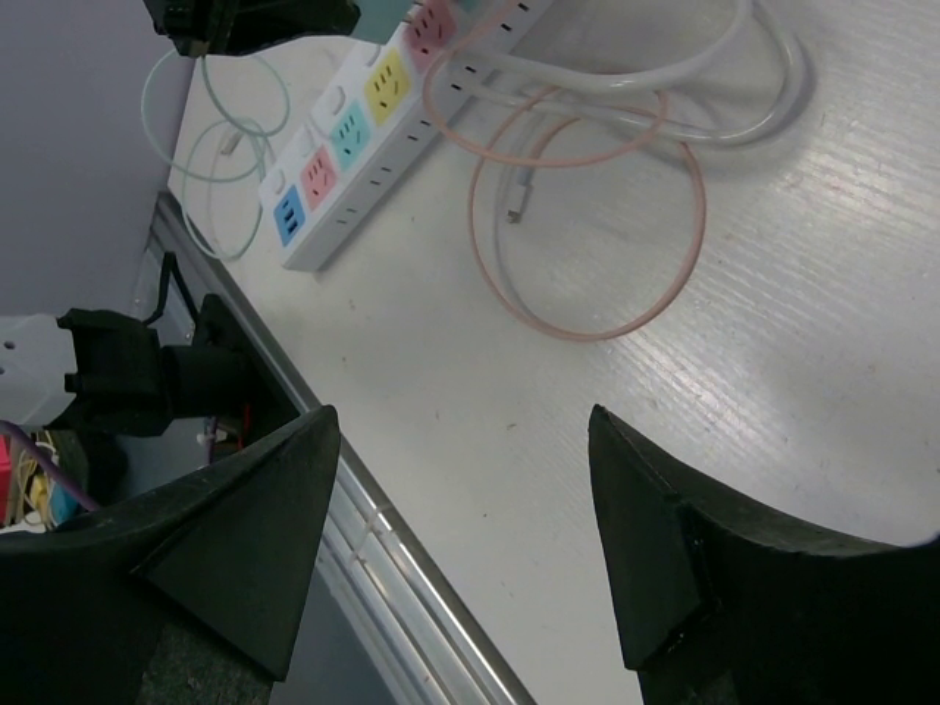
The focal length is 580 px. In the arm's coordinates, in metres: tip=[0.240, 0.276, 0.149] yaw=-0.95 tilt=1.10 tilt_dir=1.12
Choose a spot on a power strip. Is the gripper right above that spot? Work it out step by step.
Power strip: pixel (367, 128)
Spot straight below the gripper: (692, 399)
Gap right in the picture ≈ -0.186 m
Gap up in the picture ≈ 0.159 m
Picture right, in the arm's axes = (cos(yaw), sin(yaw)) = (cos(-0.95), sin(-0.95)) = (0.582, -0.813)
Picture up, in the arm's axes = (-sin(yaw), cos(yaw)) = (0.813, 0.582)
Move = gap right × picture right + gap up × picture up = -0.186 × (0.582, -0.813) + 0.159 × (0.813, 0.582) = (0.021, 0.244) m
New position = tip + move = (0.240, 0.276) + (0.021, 0.244) = (0.261, 0.520) m
Distance to move = √(0.021² + 0.244²) = 0.245 m
Lined up (within 0.02 m)? 0.245 ≥ 0.02, so no
